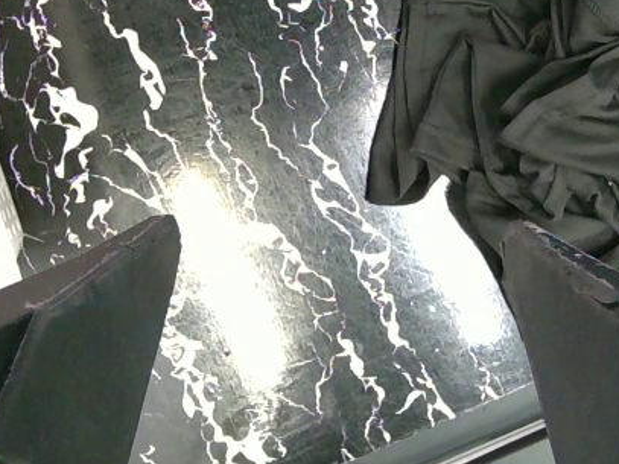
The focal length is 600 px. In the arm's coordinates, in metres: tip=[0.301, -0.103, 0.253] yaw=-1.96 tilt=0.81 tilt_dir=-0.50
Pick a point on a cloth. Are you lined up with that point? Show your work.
Cloth: at (581, 110)
Going straight down, the gripper lands at: (301, 159)
Error right in the picture ≈ 0.158 m
Error up in the picture ≈ 0.034 m
Picture right, in the arm's axes = (cos(yaw), sin(yaw)) = (cos(-1.96), sin(-1.96)) = (-0.379, -0.925)
Picture up, in the arm's axes = (-sin(yaw), cos(yaw)) = (0.925, -0.379)
Move = error right × picture right + error up × picture up = 0.158 × (-0.379, -0.925) + 0.034 × (0.925, -0.379) = (-0.028, -0.159) m
New position = tip + move = (0.301, -0.103) + (-0.028, -0.159) = (0.273, -0.262) m
Length of the move = √((-0.028)² + (-0.159)²) = 0.161 m
Lined up (within 0.02 m)? 0.161 ≥ 0.02, so no
